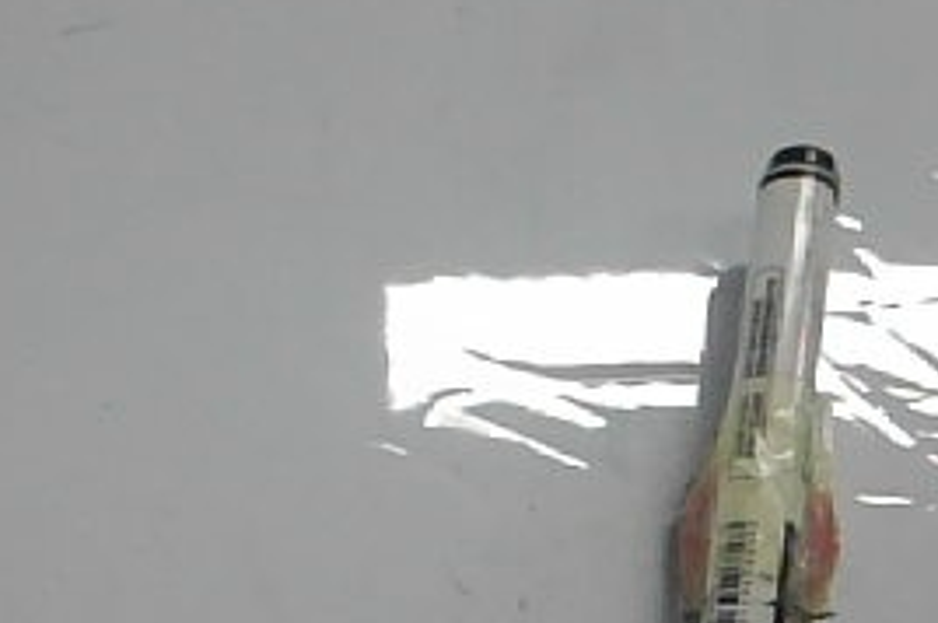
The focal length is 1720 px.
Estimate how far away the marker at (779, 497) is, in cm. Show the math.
Actual span ~ 2.5 cm
Edges: (691, 497), (831, 497)
Span in the image = 831 - 691 = 140 px
Distance = focal length * actual span / span in the image = 1720 * 2.5 / 140 = 30.7 cm
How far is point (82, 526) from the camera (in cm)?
32.7
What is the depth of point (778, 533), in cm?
30.5
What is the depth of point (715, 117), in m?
0.367
